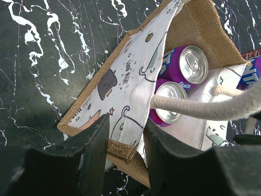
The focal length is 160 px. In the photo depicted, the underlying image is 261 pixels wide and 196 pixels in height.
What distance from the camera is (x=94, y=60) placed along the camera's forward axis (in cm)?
28.4

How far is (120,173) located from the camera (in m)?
0.293

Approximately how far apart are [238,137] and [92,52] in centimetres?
26.3

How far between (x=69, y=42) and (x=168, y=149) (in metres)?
0.257

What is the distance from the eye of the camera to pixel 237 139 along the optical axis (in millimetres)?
218

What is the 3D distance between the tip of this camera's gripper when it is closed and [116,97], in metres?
0.025

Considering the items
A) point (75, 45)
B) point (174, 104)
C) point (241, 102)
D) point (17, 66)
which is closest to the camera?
point (241, 102)

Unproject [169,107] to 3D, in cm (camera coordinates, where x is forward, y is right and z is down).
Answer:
(10.4, 2.7, 0.5)

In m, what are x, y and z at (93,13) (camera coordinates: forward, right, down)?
(0.288, -0.062, -0.156)

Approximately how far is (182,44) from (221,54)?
5.5 centimetres

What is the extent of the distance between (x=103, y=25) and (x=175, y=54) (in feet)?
0.497

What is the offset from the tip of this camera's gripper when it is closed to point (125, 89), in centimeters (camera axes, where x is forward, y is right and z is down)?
(-0.1, 0.0, -2.7)

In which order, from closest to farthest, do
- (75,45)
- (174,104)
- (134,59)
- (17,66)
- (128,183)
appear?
(174,104), (134,59), (17,66), (75,45), (128,183)

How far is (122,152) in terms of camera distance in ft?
0.392

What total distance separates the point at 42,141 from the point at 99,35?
0.203 m

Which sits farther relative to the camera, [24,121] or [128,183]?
[128,183]

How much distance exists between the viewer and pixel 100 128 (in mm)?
107

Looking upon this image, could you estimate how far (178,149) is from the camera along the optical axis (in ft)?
0.242

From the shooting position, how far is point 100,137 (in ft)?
0.330

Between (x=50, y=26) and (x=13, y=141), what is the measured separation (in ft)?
0.615

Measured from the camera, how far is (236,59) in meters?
0.208

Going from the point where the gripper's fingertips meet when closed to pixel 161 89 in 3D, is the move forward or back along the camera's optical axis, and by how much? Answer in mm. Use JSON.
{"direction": "forward", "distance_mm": 52}

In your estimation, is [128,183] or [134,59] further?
[128,183]

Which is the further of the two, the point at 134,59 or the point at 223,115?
the point at 134,59

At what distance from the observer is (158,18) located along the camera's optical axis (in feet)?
0.562

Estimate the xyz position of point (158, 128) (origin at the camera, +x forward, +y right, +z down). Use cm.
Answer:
(10.9, 2.1, 2.0)

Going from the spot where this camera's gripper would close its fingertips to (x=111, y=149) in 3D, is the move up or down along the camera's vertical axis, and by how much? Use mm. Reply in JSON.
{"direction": "down", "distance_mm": 21}
